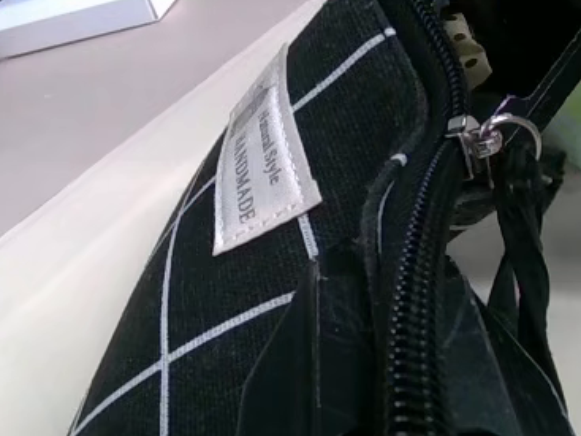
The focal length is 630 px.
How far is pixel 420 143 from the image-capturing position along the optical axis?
101 millimetres

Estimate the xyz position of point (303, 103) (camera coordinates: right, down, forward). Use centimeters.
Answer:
(0.3, -2.4, 13.2)

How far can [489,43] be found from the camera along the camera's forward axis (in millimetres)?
122

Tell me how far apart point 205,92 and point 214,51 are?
0.081m

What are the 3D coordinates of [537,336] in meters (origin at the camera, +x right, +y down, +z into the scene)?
(0.044, 0.021, 0.108)

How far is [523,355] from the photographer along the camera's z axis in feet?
0.228

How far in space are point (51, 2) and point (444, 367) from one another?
0.594 m

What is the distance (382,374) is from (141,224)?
198mm

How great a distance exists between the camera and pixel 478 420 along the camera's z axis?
0.061 m

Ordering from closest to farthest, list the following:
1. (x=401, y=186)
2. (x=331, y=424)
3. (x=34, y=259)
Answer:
1. (x=331, y=424)
2. (x=401, y=186)
3. (x=34, y=259)

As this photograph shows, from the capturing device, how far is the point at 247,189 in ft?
0.438

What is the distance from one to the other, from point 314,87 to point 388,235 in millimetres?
56

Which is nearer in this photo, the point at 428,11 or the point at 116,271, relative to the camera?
the point at 428,11

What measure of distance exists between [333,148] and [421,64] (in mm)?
23

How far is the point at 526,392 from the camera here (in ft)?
0.213

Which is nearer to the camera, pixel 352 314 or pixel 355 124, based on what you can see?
pixel 352 314

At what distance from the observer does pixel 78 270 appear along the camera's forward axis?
0.768 ft

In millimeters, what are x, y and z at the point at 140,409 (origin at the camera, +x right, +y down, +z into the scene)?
(-29, 37, 120)

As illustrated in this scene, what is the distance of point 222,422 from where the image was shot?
0.106m

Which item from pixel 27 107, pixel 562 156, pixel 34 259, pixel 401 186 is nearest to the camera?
pixel 401 186

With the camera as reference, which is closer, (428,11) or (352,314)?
(352,314)

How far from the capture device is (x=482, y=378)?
0.065 meters

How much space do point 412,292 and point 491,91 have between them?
0.065m
